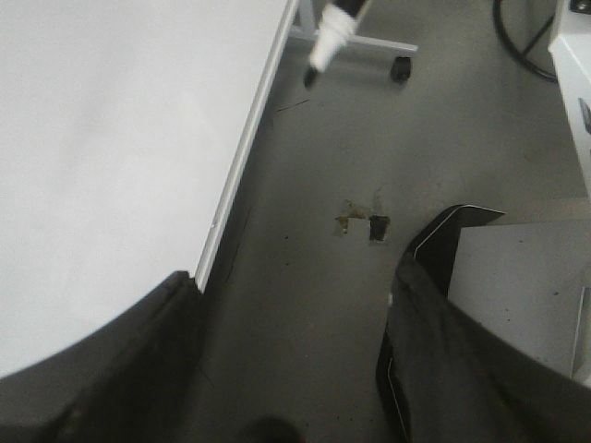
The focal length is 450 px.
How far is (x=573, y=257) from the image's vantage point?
0.57m

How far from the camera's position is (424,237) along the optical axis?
1029mm

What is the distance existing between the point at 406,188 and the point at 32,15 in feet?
3.10

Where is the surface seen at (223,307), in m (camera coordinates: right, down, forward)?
(-0.179, 0.265, 1.123)

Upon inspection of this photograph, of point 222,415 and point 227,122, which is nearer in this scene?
point 227,122

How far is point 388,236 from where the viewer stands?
111.8 cm

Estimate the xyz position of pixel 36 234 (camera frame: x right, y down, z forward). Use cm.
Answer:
(-19.8, 2.6, 34.8)

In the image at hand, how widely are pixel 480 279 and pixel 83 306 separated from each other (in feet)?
2.06

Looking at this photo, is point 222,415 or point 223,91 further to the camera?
point 222,415

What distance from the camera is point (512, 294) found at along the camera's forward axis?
2.199 ft

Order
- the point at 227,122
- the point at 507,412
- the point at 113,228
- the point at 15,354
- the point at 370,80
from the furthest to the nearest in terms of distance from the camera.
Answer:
the point at 370,80 > the point at 227,122 > the point at 113,228 > the point at 15,354 > the point at 507,412

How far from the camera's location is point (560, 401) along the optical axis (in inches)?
2.58

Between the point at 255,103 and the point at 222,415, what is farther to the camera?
the point at 222,415

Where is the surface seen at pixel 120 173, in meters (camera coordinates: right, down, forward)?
(-0.153, -0.024, 0.397)

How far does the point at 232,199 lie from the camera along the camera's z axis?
49.5 centimetres

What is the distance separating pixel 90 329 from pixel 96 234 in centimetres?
8.1

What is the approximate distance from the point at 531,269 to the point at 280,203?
657 mm

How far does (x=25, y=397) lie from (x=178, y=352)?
39 mm

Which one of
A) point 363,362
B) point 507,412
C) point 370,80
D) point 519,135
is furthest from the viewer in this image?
point 370,80

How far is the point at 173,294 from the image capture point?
0.337ft

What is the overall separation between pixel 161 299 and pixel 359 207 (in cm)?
106.8

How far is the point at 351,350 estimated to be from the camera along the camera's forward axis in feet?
3.47

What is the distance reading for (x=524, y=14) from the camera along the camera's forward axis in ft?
4.05
